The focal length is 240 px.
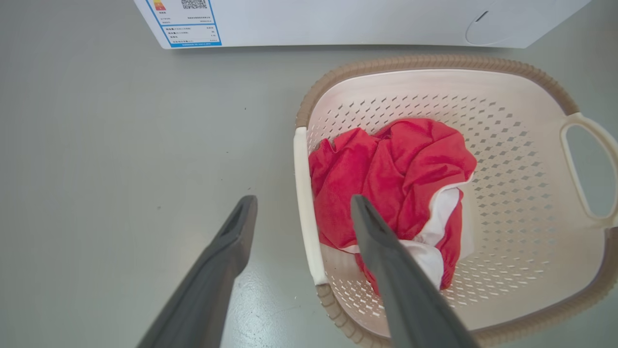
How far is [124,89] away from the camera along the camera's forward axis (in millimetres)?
311

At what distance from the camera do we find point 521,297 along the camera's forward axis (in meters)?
0.227

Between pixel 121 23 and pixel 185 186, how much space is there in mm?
263

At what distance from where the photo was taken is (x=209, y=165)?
0.307m

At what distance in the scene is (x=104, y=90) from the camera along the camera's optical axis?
308mm

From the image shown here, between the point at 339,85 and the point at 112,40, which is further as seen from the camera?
the point at 112,40

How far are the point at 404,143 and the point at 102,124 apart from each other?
1.253ft

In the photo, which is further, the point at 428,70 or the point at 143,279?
the point at 143,279

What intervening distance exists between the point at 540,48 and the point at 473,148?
1.109 feet

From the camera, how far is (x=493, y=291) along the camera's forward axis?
0.246 metres

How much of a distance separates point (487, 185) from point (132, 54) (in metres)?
0.510

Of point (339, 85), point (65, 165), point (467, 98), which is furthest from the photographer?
point (65, 165)

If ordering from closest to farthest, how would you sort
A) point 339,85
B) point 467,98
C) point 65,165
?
point 339,85
point 467,98
point 65,165

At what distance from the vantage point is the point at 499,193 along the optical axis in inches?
11.04

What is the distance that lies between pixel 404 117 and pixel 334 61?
14.9cm

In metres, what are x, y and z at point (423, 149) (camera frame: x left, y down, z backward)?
(-0.126, -0.021, -0.254)

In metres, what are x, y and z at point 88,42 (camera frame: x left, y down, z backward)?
(0.312, -0.181, -0.317)

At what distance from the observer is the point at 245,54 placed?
1.104 feet

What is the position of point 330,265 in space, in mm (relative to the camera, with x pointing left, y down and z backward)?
(-27, 115, -279)

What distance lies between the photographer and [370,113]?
0.254 meters

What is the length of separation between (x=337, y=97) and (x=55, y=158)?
1.186ft

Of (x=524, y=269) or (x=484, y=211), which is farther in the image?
(x=484, y=211)

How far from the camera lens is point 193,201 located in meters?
0.298
